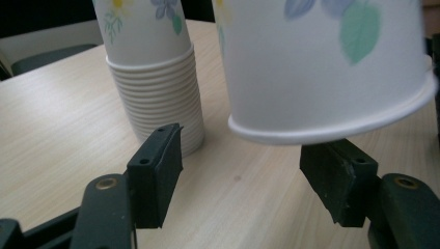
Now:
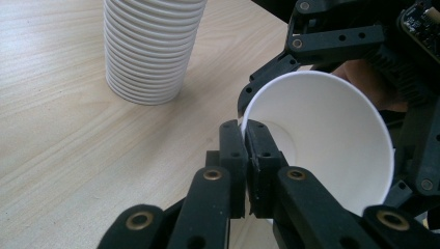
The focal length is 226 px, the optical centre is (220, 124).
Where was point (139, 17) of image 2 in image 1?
[142, 92]
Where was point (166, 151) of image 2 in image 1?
[196, 199]
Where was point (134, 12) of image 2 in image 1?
[137, 90]
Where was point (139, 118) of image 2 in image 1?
hidden
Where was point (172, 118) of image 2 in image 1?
[199, 166]
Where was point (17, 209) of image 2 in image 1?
out of view
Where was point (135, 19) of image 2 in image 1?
[140, 95]
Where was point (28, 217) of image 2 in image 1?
out of view
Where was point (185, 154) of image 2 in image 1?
[214, 197]
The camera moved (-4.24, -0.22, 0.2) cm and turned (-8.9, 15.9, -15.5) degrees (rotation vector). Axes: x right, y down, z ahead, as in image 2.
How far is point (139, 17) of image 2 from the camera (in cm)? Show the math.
In image 1: (142, 92)
Lens distortion: small
Without the rotation = (142, 92) rotated by (8.9, -15.9, 15.5) degrees = (77, 14)
Disparity in x = 77 - 139 = -62 px
Pixels from centre = 77 - 220 = -143 px
Depth = (focal length · move right - pixels from centre · move ahead) / disparity = (226 · (-4.24) - (-143) · 0.2) / (-62) = (-958.24 - (-28.6)) / (-62) = -929.64 / (-62) = 15.0 cm
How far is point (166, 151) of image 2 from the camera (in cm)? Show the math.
In image 1: (196, 199)
Lens distortion: small
Without the rotation = (196, 199) rotated by (8.9, -15.9, 15.5) degrees = (116, 148)
Disparity in x = 116 - 166 = -50 px
Pixels from centre = 116 - 220 = -104 px
Depth = (focal length · move right - pixels from centre · move ahead) / disparity = (226 · (-4.24) - (-104) · 0.2) / (-50) = (-958.24 - (-20.8)) / (-50) = -937.44 / (-50) = 18.7 cm
